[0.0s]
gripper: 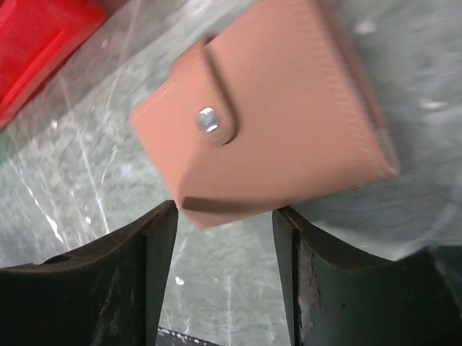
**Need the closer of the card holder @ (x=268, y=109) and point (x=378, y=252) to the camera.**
The card holder @ (x=268, y=109).

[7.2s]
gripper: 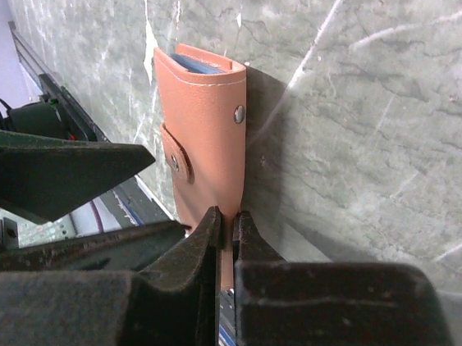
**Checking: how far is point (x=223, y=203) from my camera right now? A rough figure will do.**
144 millimeters.

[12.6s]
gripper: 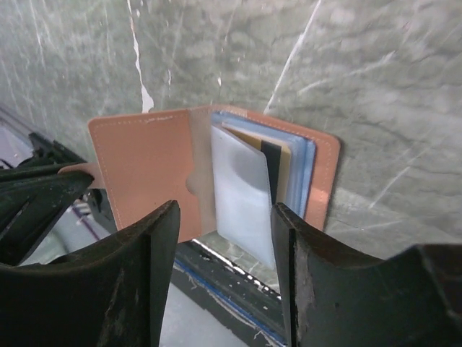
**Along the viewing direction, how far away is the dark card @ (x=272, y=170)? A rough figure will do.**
159 millimeters.

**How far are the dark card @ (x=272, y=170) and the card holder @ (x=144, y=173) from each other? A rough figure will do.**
86 millimeters.

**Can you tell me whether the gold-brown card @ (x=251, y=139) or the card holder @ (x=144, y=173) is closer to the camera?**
The gold-brown card.

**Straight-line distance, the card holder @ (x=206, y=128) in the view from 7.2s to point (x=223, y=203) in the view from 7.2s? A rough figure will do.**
35 millimeters.

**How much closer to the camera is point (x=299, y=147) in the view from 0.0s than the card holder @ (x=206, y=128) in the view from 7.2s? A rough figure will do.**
30 millimeters.

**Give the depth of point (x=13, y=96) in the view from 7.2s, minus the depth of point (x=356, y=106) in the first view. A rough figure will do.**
572 millimeters.

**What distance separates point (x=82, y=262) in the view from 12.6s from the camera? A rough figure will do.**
72 millimeters.

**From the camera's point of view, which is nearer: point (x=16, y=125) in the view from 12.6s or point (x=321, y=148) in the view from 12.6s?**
Point (x=321, y=148) in the view from 12.6s.

